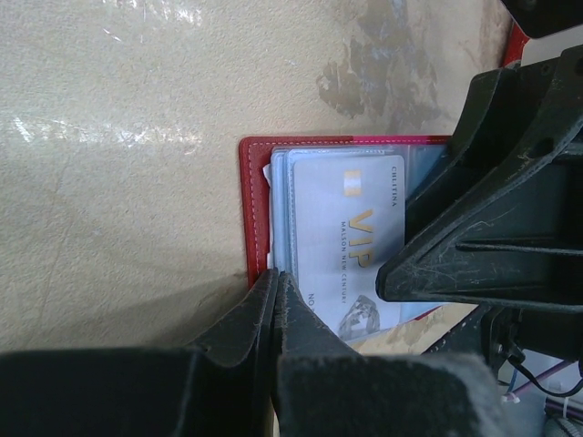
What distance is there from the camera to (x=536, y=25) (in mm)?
170

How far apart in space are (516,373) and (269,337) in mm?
494

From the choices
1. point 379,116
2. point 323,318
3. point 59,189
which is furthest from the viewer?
point 379,116

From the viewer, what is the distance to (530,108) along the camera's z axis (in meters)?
0.163

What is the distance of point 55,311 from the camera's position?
9.8 cm

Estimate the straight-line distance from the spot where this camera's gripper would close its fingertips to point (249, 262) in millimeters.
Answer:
14

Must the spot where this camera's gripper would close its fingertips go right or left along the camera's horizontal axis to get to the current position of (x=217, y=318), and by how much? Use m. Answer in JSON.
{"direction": "left", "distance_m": 0.023}

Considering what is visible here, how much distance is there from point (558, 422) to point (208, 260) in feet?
2.556

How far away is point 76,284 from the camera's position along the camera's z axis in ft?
0.333

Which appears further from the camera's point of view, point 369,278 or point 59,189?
point 369,278

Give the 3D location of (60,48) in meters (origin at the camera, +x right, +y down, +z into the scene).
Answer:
(-0.063, -0.046, 0.094)

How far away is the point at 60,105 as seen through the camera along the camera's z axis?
0.312ft

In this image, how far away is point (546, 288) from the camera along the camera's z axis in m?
0.146

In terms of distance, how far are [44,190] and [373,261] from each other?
126 mm

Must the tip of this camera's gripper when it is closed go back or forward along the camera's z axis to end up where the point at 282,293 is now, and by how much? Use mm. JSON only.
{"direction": "back", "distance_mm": 33}

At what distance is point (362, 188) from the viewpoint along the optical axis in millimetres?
154

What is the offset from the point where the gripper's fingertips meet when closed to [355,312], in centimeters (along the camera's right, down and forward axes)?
(3.5, 1.8, 1.6)

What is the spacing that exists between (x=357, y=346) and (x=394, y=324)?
39mm

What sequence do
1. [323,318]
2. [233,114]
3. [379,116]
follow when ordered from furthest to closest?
[379,116] → [323,318] → [233,114]

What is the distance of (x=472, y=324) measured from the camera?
1.116 ft

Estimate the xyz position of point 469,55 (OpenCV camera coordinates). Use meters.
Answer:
(0.140, -0.134, 0.285)

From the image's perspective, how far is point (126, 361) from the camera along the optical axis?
32 mm

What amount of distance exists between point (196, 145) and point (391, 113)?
0.429 feet

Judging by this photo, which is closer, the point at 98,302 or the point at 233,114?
the point at 98,302

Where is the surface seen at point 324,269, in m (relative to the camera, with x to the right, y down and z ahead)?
(0.012, 0.020, 0.153)

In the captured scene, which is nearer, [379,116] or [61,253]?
[61,253]

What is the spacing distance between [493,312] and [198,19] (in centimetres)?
37.5
